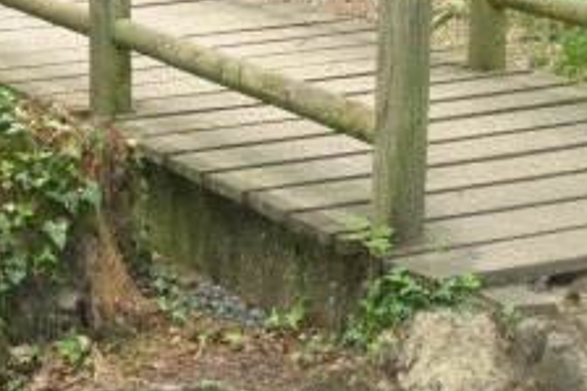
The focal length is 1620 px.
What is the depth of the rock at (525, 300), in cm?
439.5
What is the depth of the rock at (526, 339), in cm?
429.7
